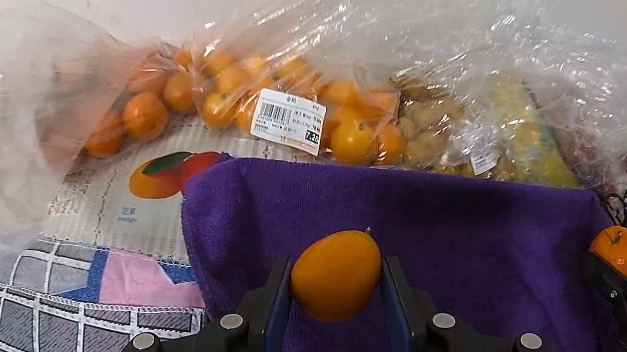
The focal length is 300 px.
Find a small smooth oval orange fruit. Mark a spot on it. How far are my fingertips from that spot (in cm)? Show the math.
Where the fingertips would meet: pixel (335, 267), depth: about 13.1 cm
Small smooth oval orange fruit: pixel (334, 277), depth: about 10.0 cm
Ahead = object depth - fingertip depth = 10.0 - 13.1 = -3.1 cm
Right of the fingertips: about 0.0 cm
Down from the fingertips: about -0.4 cm
Distance = sqrt(ahead^2 + right^2 + down^2) = sqrt((-3.1)^2 + 0.0^2 + (-0.4)^2) = 3.1 cm
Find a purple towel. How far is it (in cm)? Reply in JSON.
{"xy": [496, 251], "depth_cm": 19.9}
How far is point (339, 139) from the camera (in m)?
0.207
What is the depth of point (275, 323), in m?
0.079
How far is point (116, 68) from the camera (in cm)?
14.6
